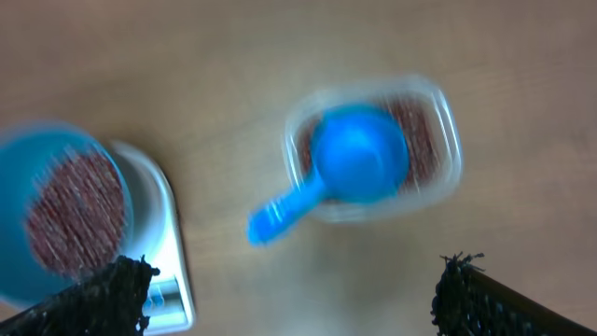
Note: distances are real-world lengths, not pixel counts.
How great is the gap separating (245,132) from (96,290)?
30.5 centimetres

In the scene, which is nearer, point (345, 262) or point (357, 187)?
point (357, 187)

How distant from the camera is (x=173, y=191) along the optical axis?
0.37 meters

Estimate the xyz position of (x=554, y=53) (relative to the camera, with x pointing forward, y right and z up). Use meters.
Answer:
(0.344, 0.297, 0.129)

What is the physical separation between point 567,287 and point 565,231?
62 millimetres

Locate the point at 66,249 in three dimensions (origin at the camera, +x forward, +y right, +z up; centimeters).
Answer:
(31.7, -24.3, -8.8)

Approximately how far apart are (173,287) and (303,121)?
0.784ft

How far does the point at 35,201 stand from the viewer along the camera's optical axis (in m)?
0.33

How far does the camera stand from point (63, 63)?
392 mm

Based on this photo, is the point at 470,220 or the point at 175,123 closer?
the point at 470,220

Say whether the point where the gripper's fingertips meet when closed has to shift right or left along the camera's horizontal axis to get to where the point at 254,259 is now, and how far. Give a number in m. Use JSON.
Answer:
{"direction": "left", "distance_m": 0.049}

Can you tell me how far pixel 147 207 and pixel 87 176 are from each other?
83 mm

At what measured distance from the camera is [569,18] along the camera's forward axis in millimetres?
345

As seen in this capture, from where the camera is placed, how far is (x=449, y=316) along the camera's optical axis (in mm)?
92

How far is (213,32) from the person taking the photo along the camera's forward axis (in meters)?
0.38

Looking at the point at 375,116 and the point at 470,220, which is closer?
the point at 375,116

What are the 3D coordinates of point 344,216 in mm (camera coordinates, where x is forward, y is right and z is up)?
(347, 56, -57)

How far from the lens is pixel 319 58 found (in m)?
0.36

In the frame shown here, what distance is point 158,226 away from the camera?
33.6cm

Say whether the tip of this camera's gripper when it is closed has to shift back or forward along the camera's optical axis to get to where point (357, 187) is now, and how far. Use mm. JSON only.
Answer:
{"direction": "forward", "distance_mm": 216}

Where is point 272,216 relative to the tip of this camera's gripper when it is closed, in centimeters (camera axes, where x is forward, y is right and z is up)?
(17.8, -2.1, -1.0)

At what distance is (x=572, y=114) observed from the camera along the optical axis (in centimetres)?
33.9

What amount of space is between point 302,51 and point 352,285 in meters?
0.28

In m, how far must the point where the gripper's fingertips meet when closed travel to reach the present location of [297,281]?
0.28

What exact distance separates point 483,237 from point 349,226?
0.15 meters
